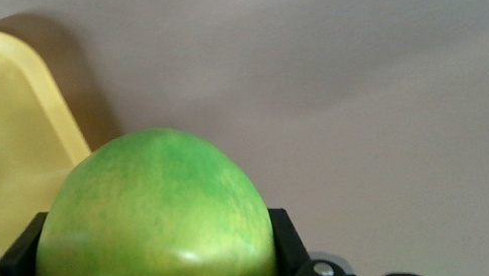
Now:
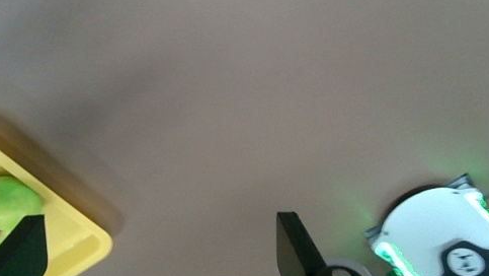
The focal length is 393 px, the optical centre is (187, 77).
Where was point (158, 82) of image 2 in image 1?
[330, 63]
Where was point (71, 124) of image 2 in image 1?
[172, 87]
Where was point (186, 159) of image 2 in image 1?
[309, 199]
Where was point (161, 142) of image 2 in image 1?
[288, 161]
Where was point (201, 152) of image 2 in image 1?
[334, 195]
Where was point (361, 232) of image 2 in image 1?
out of view
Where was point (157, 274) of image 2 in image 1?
out of view
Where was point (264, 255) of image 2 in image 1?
out of view
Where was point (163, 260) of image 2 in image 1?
out of view
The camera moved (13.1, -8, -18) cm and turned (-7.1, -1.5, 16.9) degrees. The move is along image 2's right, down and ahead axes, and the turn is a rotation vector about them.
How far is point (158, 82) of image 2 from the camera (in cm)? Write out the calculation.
Same point in image 1: (330, 63)
Lens distortion: small
Without the rotation = (330, 63) rotated by (7.1, 1.5, -16.9) degrees = (327, -30)
Disparity in x = 327 - 158 = 169 px
Pixels from centre = 327 - 187 = 140 px
Depth = (focal length × move right - pixels from centre × move ahead) / disparity = (393 × 13.1 - 140 × (-18)) / 169 = (5148.3 - (-2520)) / 169 = 7668.3 / 169 = 45.4 cm
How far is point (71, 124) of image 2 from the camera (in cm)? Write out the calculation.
Same point in image 1: (172, 87)
Lens distortion: small
Without the rotation = (172, 87) rotated by (7.1, 1.5, -16.9) degrees = (179, 41)
Disparity in x = 179 - 71 = 108 px
Pixels from centre = 179 - 187 = -8 px
Depth = (focal length × move right - pixels from centre × move ahead) / disparity = (393 × 13.1 - (-8) × (-18)) / 108 = (5148.3 - 144) / 108 = 5004.3 / 108 = 46.3 cm
